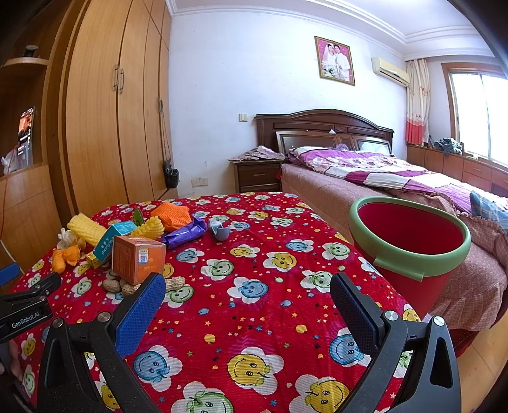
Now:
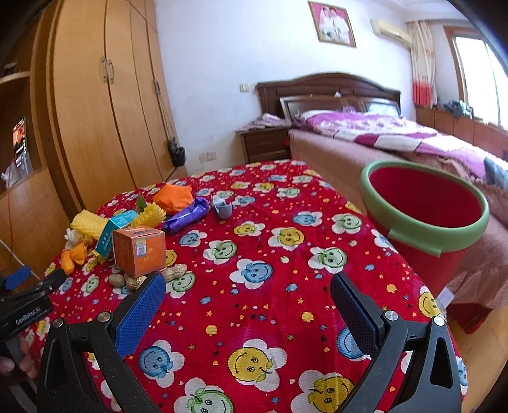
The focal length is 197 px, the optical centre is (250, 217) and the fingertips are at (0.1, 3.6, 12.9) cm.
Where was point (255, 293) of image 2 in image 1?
[251, 307]
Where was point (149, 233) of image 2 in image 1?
[151, 243]
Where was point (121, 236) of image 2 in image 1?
[124, 243]
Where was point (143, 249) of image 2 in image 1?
[144, 258]
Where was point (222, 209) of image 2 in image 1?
[220, 231]
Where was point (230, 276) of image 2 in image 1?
[227, 291]
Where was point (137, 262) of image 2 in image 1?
[137, 269]
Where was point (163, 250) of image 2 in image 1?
[163, 262]
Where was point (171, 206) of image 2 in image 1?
[169, 224]
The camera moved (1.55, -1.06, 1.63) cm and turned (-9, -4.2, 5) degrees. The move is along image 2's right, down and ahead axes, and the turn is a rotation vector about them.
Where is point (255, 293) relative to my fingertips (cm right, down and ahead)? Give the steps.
Match in image 1: (251, 307)
Lens distortion: too large to triangulate
Estimated depth ~ 15.4 cm
Right of the camera ~ 0.4 cm
Down from the camera ~ 6.3 cm
From the fingertips = (right, down, depth) - fingertips = (0.4, 6.3, 15.4) - (0.1, 3.6, 12.9) = (0.3, 2.7, 2.5) cm
Between the fingers? no
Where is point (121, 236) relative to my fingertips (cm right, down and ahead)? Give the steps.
Match in image 1: (124, 243)
Lens distortion: too large to triangulate
Estimated depth ~ 17.1 cm
Right of the camera ~ -13.3 cm
Down from the camera ~ 2.0 cm
From the fingertips = (right, down, depth) - fingertips = (-13.3, 2.0, 17.1) - (0.1, 3.6, 12.9) = (-13.4, -1.6, 4.2) cm
Between the fingers? no
